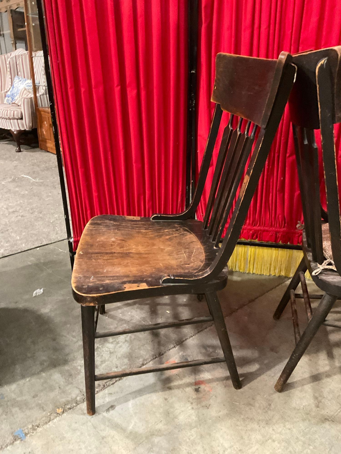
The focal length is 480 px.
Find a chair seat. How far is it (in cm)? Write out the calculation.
Location: (137, 257)
Edge pixels: (73, 268), (212, 243)
Span in pixels = √((212 − 73)² + (268 − 243)²) = 141 px
Real span ≈ 39.3 cm
Distance from the camera = focal length × real span ÷ span in pixels = 480 × 39.3 ÷ 141 = 133.8 cm
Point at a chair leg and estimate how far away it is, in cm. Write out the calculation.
Location: (89, 355)
Edge pixels: (87, 306), (91, 415)
Span in pixels = √((91 − 87)² + (415 − 306)²) = 109 px
Real span ≈ 28.4 cm
Distance from the camera = focal length × real span ÷ span in pixels = 480 × 28.4 ÷ 109 = 125.1 cm
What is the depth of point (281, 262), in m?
1.881
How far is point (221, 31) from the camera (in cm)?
158.0
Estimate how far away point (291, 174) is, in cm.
169.2
